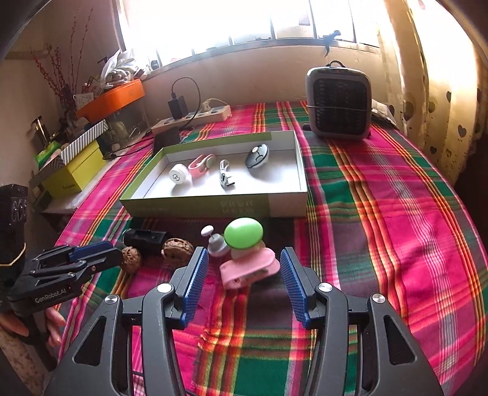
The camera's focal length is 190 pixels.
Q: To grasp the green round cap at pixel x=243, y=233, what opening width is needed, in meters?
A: Somewhere near 0.033m.
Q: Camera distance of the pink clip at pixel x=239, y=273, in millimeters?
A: 139mm, roughly.
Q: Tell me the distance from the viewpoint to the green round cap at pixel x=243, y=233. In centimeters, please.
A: 15.6cm, roughly.
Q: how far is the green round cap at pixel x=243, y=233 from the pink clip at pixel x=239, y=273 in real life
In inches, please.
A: Estimated: 1.3in.
